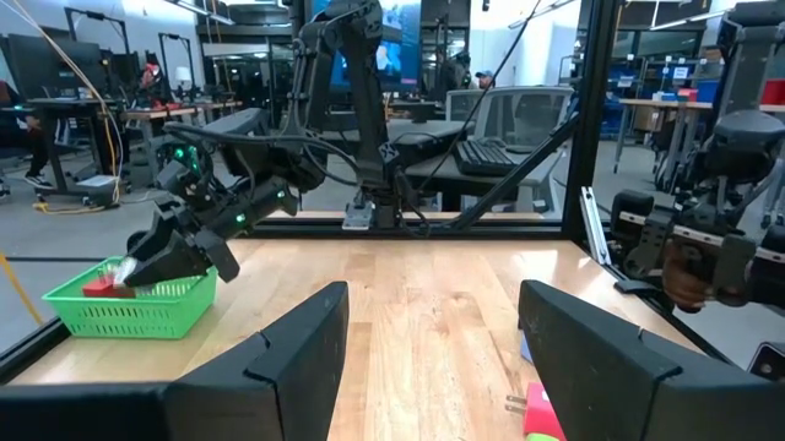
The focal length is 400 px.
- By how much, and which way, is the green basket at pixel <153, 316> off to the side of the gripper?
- For the green basket at pixel <153, 316>: 0.279 meters left.
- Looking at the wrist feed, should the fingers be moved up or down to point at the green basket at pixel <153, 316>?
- In the picture, down.
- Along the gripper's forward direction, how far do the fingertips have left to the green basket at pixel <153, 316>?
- 0.278 meters.
